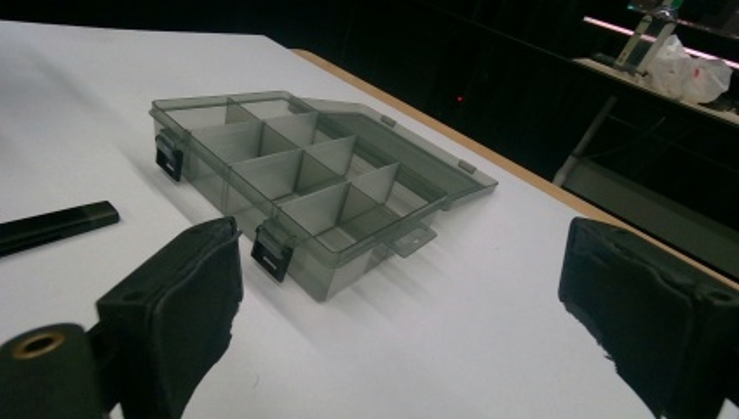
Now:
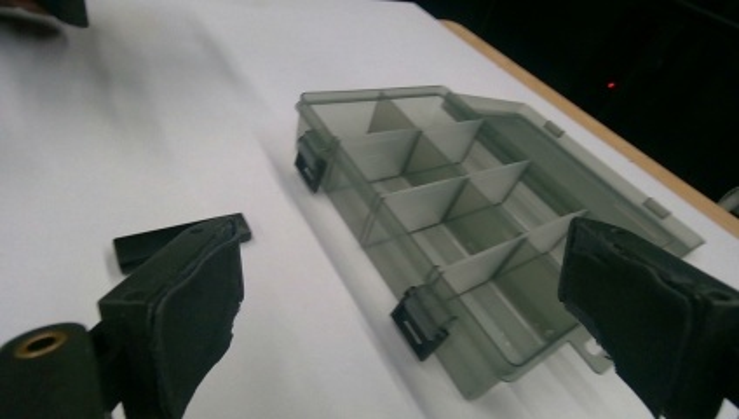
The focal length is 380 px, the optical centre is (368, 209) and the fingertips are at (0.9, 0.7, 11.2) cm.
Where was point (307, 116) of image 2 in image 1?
[161, 119]
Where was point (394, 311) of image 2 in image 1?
[253, 251]
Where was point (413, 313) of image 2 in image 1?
[265, 244]
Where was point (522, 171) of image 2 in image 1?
[352, 146]
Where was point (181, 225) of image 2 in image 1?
[43, 215]
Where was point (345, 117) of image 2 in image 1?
[200, 121]
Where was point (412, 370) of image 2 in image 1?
[273, 291]
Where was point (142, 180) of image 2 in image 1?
out of view
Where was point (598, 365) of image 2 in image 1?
[404, 252]
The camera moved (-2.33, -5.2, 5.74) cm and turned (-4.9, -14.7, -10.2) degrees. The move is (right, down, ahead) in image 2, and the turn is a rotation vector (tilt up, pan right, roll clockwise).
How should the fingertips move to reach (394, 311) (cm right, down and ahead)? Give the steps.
Match in image 1: (253, 251)
Lens distortion: small
Without the rotation = (253, 251) rotated by (4.9, 14.7, 10.2) degrees = (351, 206)
Disparity in y = 206 - 311 = -105 px
Pixels from centre = 206 - 209 = -3 px
Depth = (focal length * move down - pixels from centre * move ahead) / disparity = (380 * (-5.2) - (-3) * 5.74) / (-105) = (-1976 - (-17.22)) / (-105) = -1958.78 / (-105) = 18.7 cm
Right of the camera = (x - centre x) * depth / focal length = (394 - 368) * 18.7 / 380 = 1.3 cm
Down from the camera = (y - centre y) * depth / focal length = (311 - 209) * 18.7 / 380 = 5.0 cm
From the fingertips = (right, down, depth) - fingertips = (1.3, 5.0, 18.7) - (0.9, 0.7, 11.2) = (0.4, 4.3, 7.5) cm
Between the fingers? no
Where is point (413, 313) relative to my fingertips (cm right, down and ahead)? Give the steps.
Match in image 1: (265, 244)
Lens distortion: small
Without the rotation = (265, 244) rotated by (4.9, 14.7, 10.2) degrees = (363, 201)
Disparity in y = 201 - 313 = -112 px
Pixels from centre = 201 - 209 = -8 px
Depth = (focal length * move down - pixels from centre * move ahead) / disparity = (380 * (-5.2) - (-8) * 5.74) / (-112) = (-1976 - (-45.92)) / (-112) = -1930.08 / (-112) = 17.2 cm
Right of the camera = (x - centre x) * depth / focal length = (413 - 368) * 17.2 / 380 = 2.0 cm
Down from the camera = (y - centre y) * depth / focal length = (313 - 209) * 17.2 / 380 = 4.7 cm
From the fingertips = (right, down, depth) - fingertips = (2.0, 4.7, 17.2) - (0.9, 0.7, 11.2) = (1.1, 4.0, 6.0) cm
Between the fingers? no
